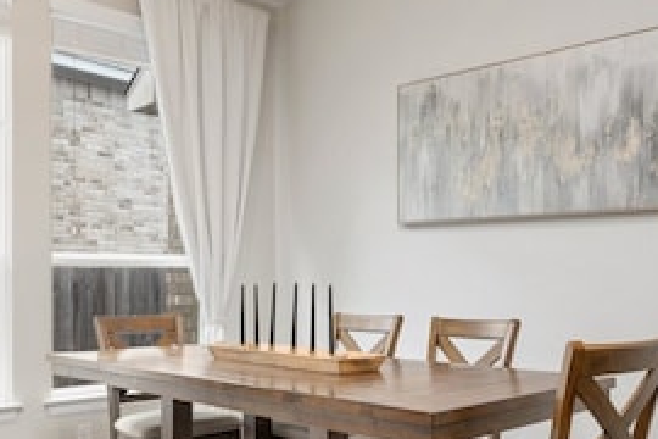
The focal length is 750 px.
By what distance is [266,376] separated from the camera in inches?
83.6

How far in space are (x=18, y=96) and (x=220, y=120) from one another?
1.03 meters

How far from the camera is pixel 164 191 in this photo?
13.5 feet

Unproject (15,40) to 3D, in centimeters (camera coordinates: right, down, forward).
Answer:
(-139, -79, 353)

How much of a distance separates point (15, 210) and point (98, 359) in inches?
44.8

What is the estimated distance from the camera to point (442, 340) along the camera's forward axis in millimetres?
2881

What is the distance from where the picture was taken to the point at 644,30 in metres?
2.89

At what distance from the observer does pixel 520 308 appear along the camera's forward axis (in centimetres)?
322

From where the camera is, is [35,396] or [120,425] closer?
[120,425]

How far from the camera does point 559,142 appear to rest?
310 centimetres

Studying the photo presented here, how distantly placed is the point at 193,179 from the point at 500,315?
1750mm

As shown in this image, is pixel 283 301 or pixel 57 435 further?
pixel 283 301

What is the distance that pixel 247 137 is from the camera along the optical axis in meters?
4.27

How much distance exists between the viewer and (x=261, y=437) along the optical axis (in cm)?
259

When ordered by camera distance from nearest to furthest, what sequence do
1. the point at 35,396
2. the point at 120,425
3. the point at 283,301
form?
the point at 120,425 → the point at 35,396 → the point at 283,301

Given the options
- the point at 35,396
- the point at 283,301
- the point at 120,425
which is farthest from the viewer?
the point at 283,301

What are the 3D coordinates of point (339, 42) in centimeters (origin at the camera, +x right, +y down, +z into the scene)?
(7, -95, 420)

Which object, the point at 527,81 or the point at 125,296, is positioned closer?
the point at 527,81

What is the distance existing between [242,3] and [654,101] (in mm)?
2444

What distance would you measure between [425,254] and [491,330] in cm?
94

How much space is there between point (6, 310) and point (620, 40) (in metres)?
2.85

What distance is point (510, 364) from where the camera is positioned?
2.69 m

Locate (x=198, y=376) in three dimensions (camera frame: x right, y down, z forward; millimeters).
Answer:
(-367, 452, 2127)
